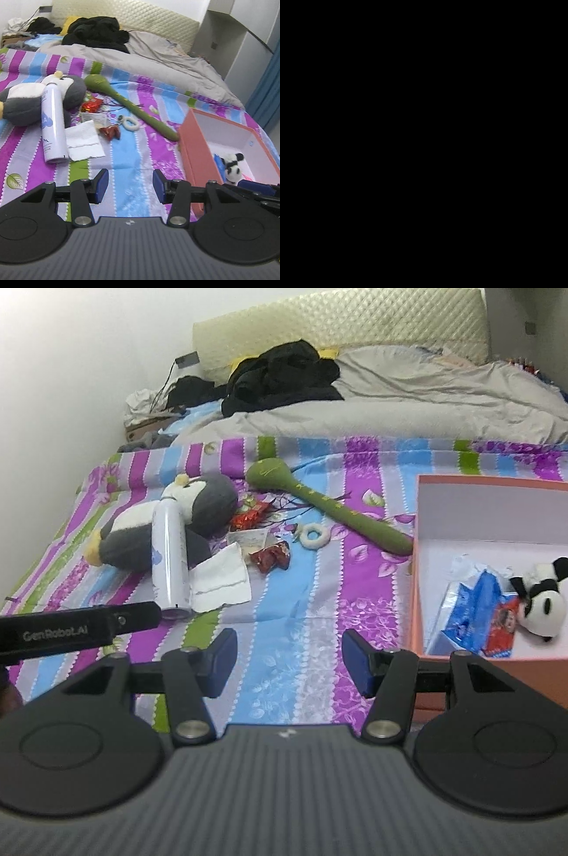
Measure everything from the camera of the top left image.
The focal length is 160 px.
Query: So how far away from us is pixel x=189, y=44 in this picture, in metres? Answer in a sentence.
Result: The distance from the camera to pixel x=189, y=44 is 1.778m.
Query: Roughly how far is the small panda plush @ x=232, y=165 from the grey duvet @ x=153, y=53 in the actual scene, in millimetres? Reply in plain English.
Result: Straight-line distance, the small panda plush @ x=232, y=165 to the grey duvet @ x=153, y=53: 896mm.
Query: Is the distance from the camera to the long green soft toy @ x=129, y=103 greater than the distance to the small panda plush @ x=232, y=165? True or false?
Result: True.
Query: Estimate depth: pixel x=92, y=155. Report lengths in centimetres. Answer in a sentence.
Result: The estimated depth of pixel x=92, y=155 from the camera is 39.7cm.
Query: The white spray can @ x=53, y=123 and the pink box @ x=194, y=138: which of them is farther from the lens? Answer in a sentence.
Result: Looking at the white spray can @ x=53, y=123 and the pink box @ x=194, y=138, the one further back is the pink box.
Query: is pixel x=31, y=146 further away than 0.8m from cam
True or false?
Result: False.
